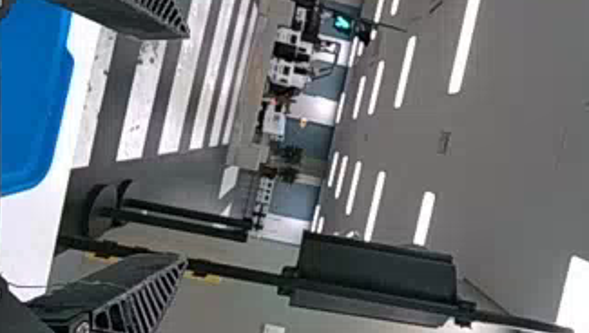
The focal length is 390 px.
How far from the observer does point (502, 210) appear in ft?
9.311

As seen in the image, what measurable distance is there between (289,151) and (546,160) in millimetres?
7879

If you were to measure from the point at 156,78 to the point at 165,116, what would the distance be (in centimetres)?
41.6

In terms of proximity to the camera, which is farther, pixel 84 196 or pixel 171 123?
pixel 171 123

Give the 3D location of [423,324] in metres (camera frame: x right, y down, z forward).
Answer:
(0.582, 0.716, 1.755)

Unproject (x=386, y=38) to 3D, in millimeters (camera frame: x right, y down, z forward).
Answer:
(2007, -2776, 8238)

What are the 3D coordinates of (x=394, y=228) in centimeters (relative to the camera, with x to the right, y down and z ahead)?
(137.0, 85.6, 532.3)

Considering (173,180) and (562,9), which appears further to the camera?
(173,180)

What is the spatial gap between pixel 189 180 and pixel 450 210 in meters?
2.751

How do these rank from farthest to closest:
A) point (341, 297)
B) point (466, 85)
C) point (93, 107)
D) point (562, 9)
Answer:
point (466, 85), point (562, 9), point (93, 107), point (341, 297)

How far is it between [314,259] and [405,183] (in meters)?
3.883

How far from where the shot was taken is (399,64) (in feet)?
22.904

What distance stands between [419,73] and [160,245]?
4.628 meters

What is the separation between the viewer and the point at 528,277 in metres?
2.398

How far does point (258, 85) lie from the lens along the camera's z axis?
23.291 ft

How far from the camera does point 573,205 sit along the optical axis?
2.120 metres

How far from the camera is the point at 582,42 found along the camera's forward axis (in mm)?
2283

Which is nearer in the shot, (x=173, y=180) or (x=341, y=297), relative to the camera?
(x=341, y=297)

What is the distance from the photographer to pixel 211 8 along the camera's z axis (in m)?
3.554

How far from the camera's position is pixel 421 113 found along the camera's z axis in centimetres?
520.2

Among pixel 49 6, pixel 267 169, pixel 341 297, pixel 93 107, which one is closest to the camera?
pixel 49 6

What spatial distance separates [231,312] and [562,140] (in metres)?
2.285

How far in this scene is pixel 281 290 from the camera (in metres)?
1.625
